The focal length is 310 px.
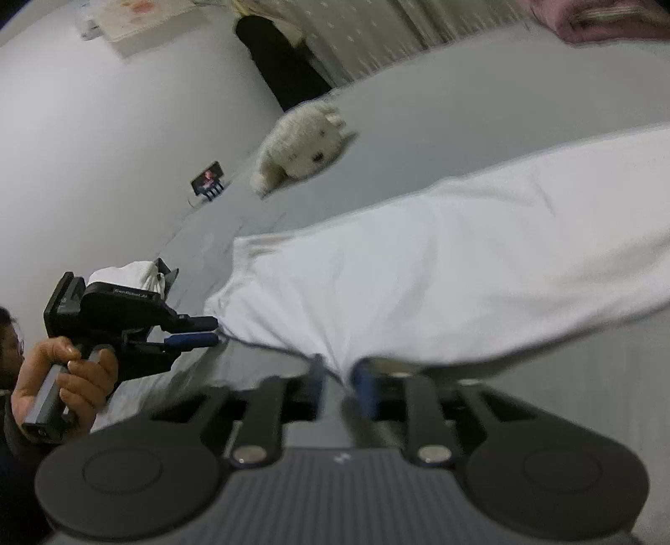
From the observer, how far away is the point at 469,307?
0.164 meters

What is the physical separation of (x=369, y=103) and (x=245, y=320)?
0.678 m

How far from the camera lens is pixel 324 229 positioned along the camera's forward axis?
12.79 inches

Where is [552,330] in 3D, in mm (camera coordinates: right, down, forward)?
(110, 22, 132)

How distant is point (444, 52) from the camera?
0.796 metres

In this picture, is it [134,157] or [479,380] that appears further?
[134,157]

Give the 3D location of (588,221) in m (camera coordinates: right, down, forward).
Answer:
(0.159, -0.043, 0.147)

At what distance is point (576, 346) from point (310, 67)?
285.0cm

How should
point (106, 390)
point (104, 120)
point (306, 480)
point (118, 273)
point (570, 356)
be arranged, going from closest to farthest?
point (306, 480)
point (570, 356)
point (106, 390)
point (118, 273)
point (104, 120)

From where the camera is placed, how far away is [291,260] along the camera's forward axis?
0.298 m

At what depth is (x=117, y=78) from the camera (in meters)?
1.222

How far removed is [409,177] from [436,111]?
0.208 m

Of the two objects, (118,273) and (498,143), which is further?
(118,273)

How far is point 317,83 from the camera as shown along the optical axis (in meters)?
2.258

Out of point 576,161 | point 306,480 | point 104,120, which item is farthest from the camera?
point 104,120

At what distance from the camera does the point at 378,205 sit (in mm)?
300

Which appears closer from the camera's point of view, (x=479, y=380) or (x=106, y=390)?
(x=479, y=380)

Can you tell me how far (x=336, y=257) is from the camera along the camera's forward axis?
0.267m

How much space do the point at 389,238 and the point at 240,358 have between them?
0.558 ft

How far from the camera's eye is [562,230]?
157mm

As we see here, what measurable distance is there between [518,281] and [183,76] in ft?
7.647

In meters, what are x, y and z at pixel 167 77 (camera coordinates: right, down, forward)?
(-1.134, -1.399, 1.472)

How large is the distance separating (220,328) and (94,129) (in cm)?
178.5
